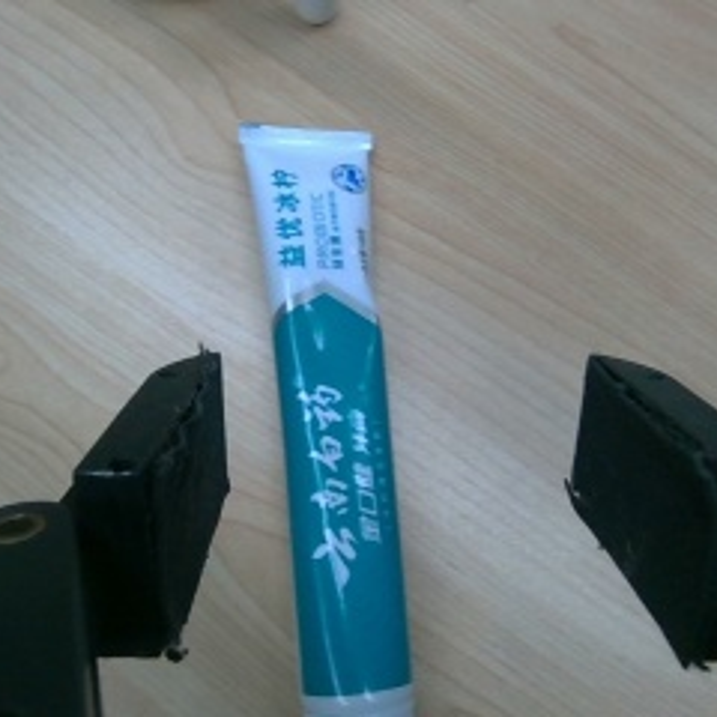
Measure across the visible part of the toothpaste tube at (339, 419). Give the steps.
Physical size ≈ 3.0 cm
Edges: (283, 424), (388, 416)
Size in pixels = √((388 − 283)² + (424 − 416)²) = 105 px
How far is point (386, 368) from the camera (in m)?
0.211
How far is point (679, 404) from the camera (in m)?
0.083
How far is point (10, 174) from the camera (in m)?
0.225
